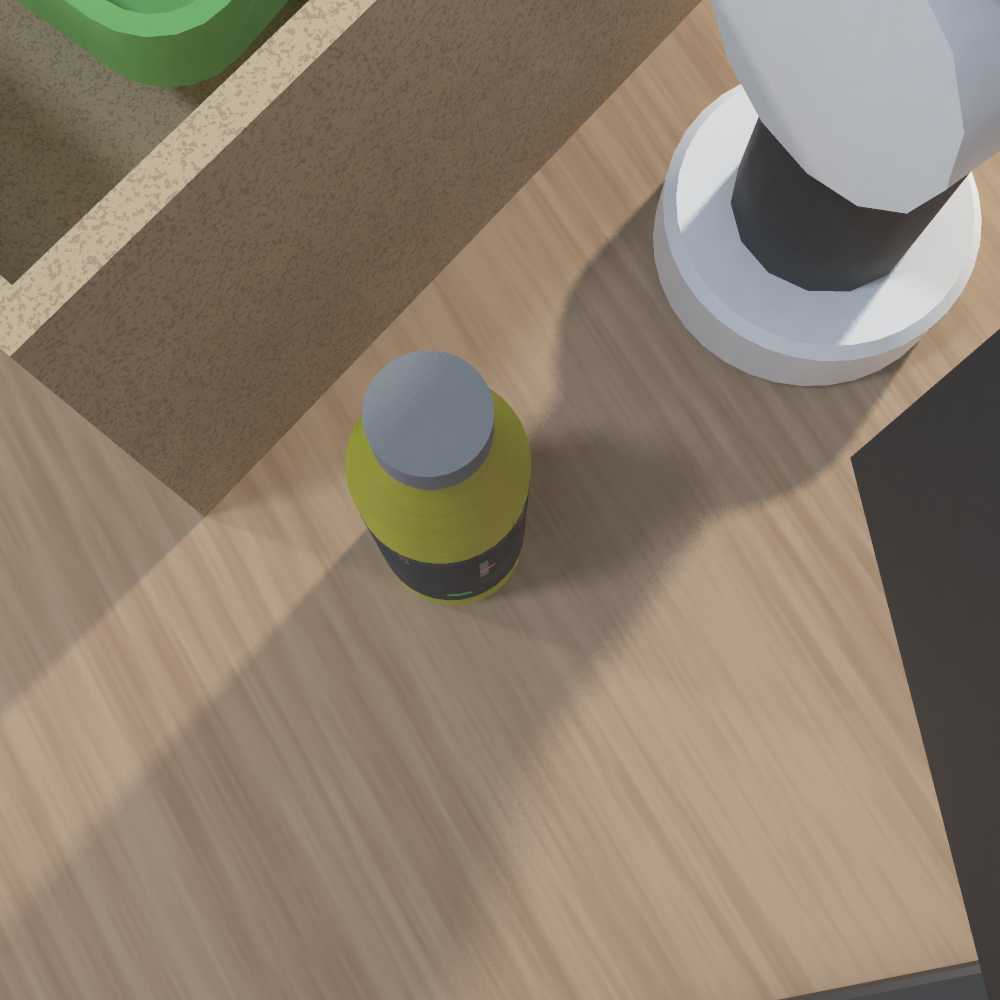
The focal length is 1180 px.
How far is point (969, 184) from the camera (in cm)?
40.6
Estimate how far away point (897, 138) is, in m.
0.269
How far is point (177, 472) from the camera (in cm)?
36.8
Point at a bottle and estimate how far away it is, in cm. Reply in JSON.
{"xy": [441, 477], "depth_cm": 26.7}
